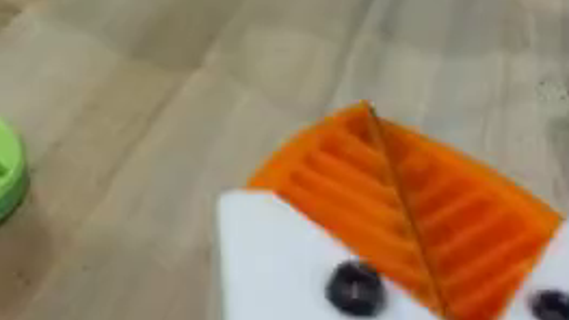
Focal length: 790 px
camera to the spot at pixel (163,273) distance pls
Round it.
about 15 in
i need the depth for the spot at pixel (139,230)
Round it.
about 15 in
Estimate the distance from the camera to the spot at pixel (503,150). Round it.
about 19 in
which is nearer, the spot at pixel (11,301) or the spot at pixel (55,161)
the spot at pixel (11,301)
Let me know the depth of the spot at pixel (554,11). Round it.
about 25 in
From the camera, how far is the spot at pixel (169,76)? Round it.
about 20 in
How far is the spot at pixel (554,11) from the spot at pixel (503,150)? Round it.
about 8 in
